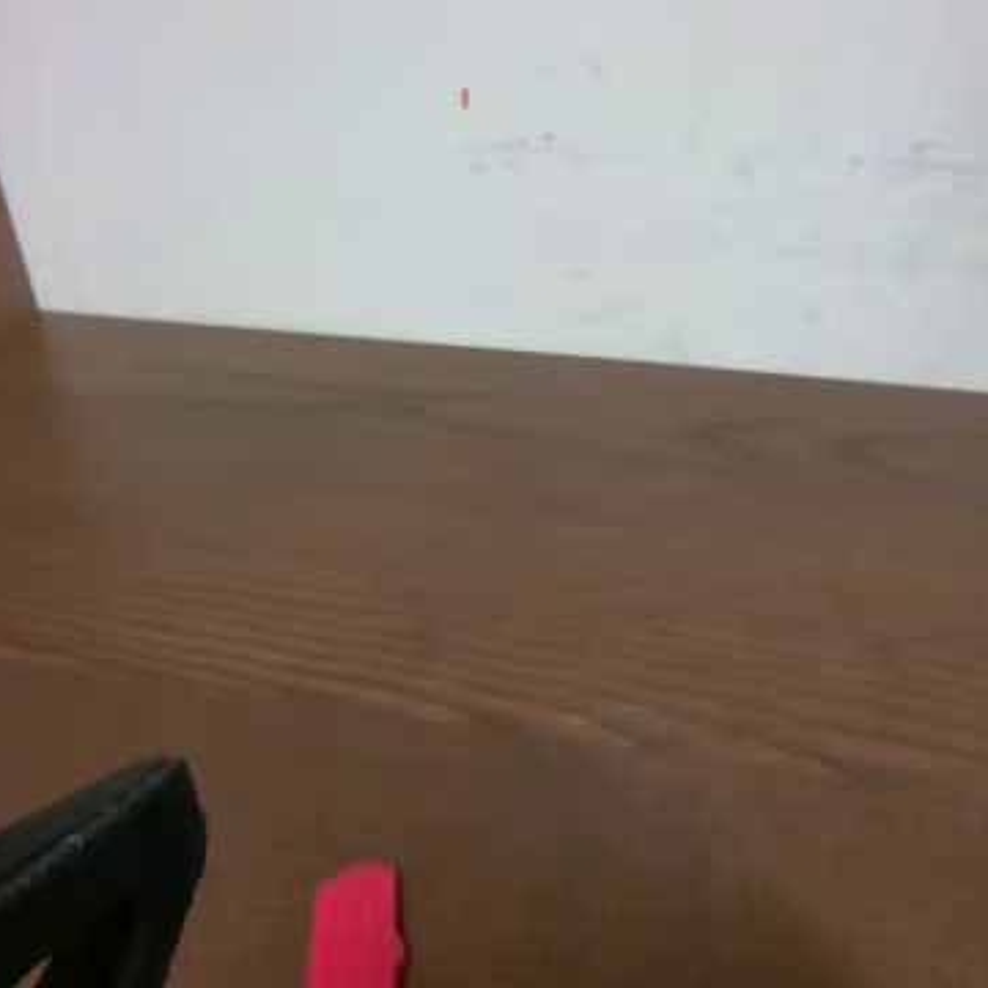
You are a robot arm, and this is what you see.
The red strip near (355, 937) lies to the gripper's left.
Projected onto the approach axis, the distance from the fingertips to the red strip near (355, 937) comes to 0.099 meters.
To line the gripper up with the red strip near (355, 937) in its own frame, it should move 0.071 meters left and 0.150 meters down.
